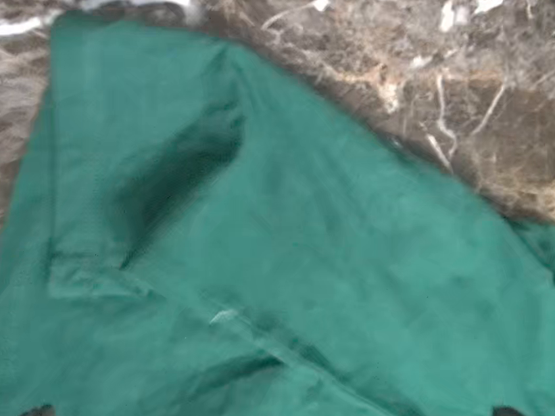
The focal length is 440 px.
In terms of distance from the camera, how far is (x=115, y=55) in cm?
22.6

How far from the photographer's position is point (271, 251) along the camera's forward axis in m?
0.253

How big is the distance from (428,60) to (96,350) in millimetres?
247

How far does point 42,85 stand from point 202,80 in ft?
0.283

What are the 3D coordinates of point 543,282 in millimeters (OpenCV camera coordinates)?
(162, 41, 280)

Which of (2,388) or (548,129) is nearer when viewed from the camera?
(2,388)

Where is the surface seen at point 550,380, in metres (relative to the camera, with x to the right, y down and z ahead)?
(0.171, 0.100, 0.292)

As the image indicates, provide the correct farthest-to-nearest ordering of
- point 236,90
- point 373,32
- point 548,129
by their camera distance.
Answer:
point 548,129 > point 373,32 > point 236,90

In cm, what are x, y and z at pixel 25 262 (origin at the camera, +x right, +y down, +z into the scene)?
(-13.6, 2.7, 23.5)

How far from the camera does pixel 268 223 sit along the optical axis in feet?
0.820

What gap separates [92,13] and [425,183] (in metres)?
0.203

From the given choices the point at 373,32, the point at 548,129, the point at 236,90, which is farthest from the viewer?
the point at 548,129

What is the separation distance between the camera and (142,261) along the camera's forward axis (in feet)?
0.720

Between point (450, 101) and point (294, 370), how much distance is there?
0.580ft

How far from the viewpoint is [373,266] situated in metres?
0.266

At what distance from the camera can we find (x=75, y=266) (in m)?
0.238

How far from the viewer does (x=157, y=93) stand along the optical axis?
236 mm

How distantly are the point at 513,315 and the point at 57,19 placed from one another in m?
0.308

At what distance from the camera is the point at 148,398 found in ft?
0.831

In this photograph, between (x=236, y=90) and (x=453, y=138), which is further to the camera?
(x=453, y=138)

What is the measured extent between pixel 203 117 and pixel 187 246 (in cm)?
6.6

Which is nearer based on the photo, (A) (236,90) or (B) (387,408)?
(A) (236,90)

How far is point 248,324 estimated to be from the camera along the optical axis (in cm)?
25.8
